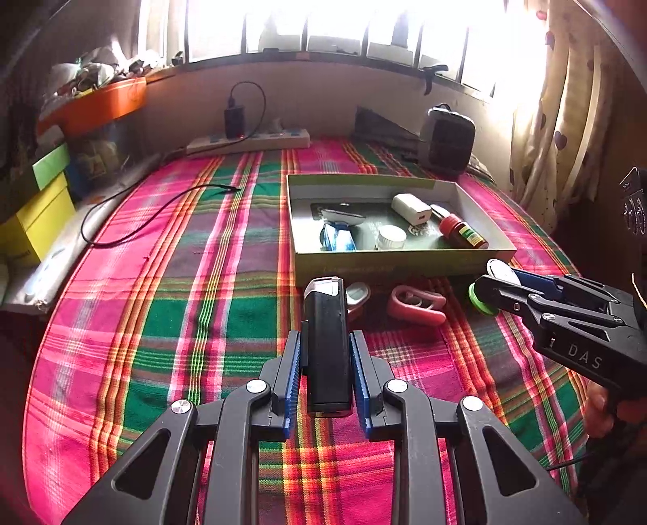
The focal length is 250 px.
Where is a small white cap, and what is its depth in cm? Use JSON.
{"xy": [392, 238], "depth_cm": 22.5}
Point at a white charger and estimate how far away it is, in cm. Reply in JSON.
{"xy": [405, 204], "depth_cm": 27.6}
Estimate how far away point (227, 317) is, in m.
0.176
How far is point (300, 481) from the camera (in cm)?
10.3
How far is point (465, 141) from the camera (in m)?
0.383
